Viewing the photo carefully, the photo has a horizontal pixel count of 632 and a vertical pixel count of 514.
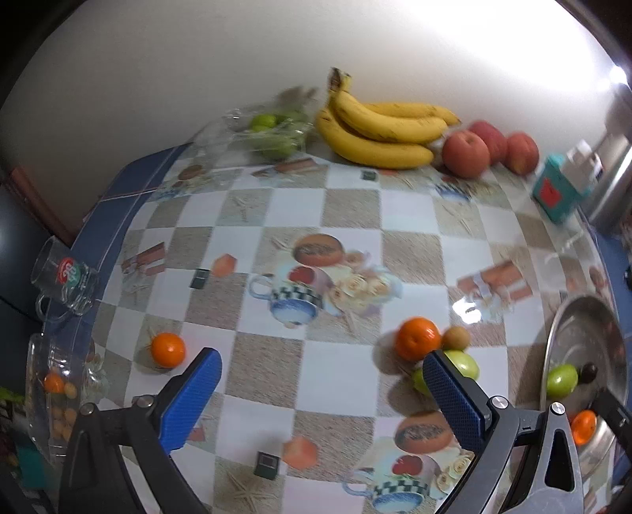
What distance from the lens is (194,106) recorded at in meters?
0.36

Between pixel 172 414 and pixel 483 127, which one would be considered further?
pixel 483 127

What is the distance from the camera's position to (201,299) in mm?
239

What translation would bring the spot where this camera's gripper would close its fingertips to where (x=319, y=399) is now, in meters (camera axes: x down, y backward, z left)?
(0.066, -0.054, 0.000)

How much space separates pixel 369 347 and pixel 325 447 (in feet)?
0.31

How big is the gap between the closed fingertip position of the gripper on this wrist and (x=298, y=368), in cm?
8.3

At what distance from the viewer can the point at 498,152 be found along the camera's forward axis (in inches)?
10.68

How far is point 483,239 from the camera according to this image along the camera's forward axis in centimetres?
23.8

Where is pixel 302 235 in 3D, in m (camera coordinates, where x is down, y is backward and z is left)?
(-0.047, -0.262, 0.019)

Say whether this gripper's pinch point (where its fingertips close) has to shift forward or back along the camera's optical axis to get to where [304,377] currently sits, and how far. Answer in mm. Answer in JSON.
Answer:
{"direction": "forward", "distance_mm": 64}

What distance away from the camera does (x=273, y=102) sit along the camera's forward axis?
0.36m

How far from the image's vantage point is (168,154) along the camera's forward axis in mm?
422

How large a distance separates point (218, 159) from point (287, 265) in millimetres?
274

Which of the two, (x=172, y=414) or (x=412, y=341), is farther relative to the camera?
(x=412, y=341)

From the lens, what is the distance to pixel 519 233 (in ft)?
0.78

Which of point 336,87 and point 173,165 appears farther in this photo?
point 173,165

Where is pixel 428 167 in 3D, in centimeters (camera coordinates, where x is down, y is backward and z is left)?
(-16.2, -30.4, -15.9)

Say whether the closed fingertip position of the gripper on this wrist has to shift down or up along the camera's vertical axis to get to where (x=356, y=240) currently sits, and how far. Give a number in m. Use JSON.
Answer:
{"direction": "up", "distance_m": 0.075}

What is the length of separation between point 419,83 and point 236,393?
500 millimetres

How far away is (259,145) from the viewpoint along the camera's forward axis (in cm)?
31.0

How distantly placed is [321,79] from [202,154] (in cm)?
26.1

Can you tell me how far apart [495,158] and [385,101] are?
0.20m

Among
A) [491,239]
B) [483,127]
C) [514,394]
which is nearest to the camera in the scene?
[514,394]

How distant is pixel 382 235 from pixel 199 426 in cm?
26.8

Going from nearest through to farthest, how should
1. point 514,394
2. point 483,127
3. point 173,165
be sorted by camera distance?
1. point 514,394
2. point 483,127
3. point 173,165

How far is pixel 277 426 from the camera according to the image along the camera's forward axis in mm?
175

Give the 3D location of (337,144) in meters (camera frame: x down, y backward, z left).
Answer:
(-0.183, -0.296, -0.024)
